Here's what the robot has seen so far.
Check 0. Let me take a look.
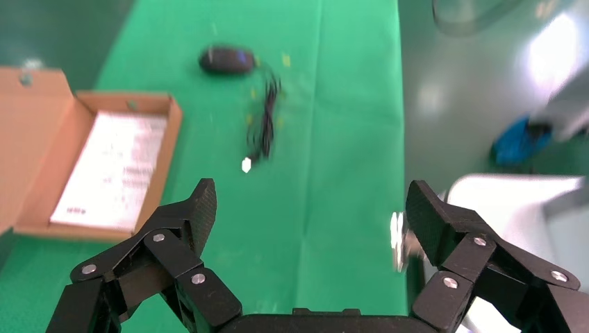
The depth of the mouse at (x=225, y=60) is 579 mm.
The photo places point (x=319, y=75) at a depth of 582 mm.
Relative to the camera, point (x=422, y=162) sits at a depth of 509 mm.
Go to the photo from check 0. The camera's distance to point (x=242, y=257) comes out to 438 mm.
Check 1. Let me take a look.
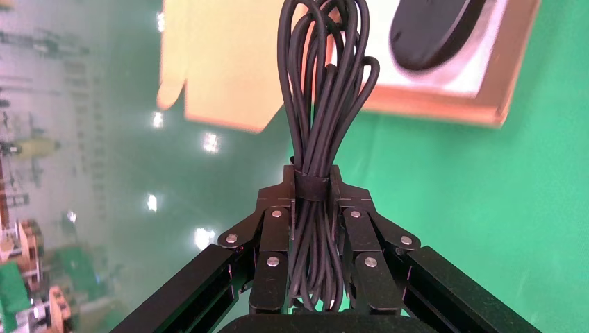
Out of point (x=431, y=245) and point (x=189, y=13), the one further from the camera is point (x=189, y=13).
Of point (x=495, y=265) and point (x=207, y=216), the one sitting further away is point (x=207, y=216).
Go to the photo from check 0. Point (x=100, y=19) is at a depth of 677 mm.
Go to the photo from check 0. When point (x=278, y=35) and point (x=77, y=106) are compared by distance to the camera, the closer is point (x=77, y=106).
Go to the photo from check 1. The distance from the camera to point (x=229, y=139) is 438 mm.
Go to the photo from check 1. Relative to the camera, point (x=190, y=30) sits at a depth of 377 mm.
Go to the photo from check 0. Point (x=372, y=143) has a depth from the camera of 513 mm.
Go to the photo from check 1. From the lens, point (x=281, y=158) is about 376 mm away.
